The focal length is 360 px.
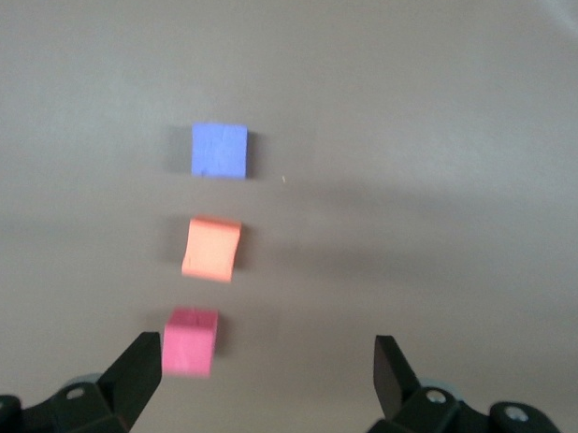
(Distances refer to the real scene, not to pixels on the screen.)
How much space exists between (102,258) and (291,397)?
335 mm

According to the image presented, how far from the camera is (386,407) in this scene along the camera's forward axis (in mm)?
131

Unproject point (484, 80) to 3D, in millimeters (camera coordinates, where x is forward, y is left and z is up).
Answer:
(491, -266, 185)

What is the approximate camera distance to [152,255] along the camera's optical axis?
48.3 centimetres

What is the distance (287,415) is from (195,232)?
31.6cm

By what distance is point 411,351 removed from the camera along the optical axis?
546 millimetres

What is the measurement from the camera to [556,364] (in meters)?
0.57

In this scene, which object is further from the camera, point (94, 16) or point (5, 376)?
point (5, 376)

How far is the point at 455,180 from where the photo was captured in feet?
1.67

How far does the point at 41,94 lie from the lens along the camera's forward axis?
17.22 inches

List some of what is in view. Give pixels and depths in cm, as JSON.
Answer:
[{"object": "red-pink cube", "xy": [190, 342], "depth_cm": 44.7}, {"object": "purple-blue cube", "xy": [221, 150], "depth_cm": 41.8}, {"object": "orange block", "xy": [212, 250], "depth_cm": 45.5}]

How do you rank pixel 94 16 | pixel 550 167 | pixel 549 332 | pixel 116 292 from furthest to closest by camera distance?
pixel 549 332, pixel 550 167, pixel 116 292, pixel 94 16

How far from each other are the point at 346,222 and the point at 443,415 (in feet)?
1.35

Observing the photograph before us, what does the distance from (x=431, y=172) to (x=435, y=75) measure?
5.11 inches

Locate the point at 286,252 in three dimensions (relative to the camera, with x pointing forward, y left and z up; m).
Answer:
(0.501, 0.003, -0.050)

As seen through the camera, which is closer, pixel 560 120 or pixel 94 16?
pixel 94 16

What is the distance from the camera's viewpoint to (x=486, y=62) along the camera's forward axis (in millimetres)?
487

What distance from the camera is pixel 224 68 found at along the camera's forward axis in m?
0.45
